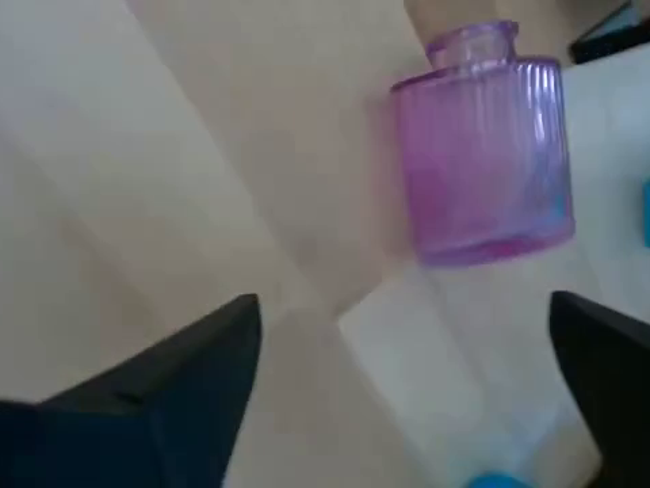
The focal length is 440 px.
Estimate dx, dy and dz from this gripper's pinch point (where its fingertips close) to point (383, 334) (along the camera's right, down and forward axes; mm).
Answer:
(5, 19, 72)

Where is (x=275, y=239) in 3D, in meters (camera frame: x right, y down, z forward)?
(-0.017, -0.002, 0.157)

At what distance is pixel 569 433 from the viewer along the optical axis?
238mm

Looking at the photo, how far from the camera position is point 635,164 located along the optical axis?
249 millimetres

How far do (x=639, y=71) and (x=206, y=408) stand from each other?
0.29m

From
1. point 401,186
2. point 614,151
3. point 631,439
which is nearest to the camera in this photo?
point 631,439

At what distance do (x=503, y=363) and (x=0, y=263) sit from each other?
203mm

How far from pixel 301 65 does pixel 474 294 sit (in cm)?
12.4

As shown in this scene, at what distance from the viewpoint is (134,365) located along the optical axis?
0.233 ft

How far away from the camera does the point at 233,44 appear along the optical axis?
14.6cm

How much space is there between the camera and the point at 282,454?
165mm

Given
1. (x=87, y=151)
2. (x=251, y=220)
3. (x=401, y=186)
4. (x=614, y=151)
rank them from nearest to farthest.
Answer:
(x=87, y=151) → (x=251, y=220) → (x=401, y=186) → (x=614, y=151)

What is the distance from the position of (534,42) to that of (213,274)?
184 millimetres

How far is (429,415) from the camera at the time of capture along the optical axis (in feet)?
0.64

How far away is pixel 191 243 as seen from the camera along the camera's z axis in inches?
5.72

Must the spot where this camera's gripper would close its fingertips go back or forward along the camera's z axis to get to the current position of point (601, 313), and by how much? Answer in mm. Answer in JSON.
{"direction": "back", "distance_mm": 20}

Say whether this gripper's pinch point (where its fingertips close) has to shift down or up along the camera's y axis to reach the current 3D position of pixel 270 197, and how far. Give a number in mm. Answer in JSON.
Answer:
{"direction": "up", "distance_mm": 34}

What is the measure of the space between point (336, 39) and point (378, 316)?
107 millimetres

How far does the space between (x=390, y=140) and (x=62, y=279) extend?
0.12 m

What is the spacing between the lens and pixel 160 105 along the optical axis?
138mm

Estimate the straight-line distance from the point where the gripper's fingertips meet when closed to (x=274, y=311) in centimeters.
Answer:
6.3

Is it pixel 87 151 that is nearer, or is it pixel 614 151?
pixel 87 151

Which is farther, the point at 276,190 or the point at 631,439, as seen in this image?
the point at 276,190

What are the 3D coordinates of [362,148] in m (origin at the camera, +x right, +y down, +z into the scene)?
(0.015, -0.037, 0.169)

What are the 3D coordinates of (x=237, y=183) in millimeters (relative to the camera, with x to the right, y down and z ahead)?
(-29, -20, 150)

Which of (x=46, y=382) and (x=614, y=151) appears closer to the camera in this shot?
(x=46, y=382)

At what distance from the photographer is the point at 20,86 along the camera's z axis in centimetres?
12.4
